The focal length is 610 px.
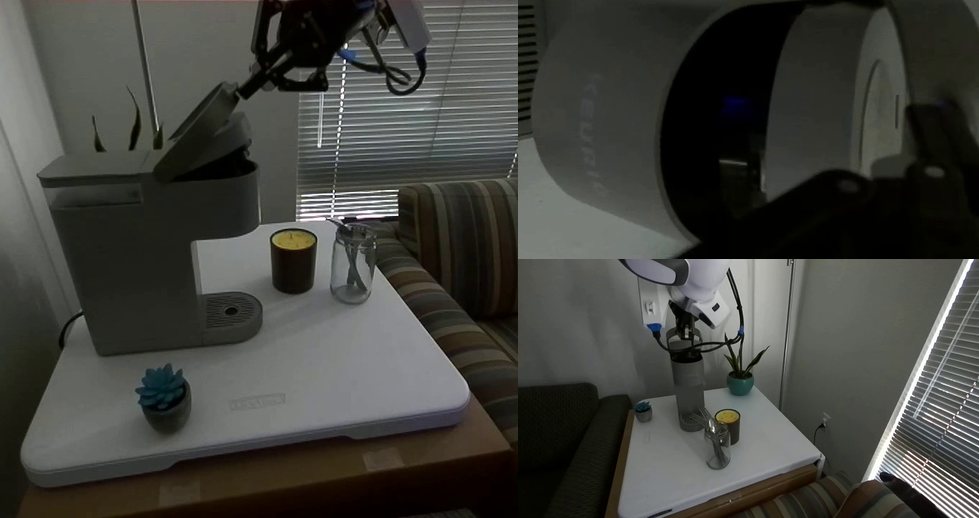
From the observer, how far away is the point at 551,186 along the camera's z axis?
51.7cm

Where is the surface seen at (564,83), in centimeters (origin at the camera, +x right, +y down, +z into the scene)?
(-8.1, -2.1, 28.5)

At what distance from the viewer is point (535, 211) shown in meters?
0.51

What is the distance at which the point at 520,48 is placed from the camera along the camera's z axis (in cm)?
46.2

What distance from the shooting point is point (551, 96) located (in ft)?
0.96

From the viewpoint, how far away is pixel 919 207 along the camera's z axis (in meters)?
0.11

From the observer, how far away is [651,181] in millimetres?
246

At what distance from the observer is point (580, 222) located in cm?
54.3

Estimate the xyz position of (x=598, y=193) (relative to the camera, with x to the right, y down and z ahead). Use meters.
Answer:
(-0.064, 0.027, 0.278)

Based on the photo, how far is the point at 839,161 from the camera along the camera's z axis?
0.745ft

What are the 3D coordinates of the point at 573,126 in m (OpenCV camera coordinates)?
(-0.075, -0.002, 0.279)

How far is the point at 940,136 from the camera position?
0.14 meters
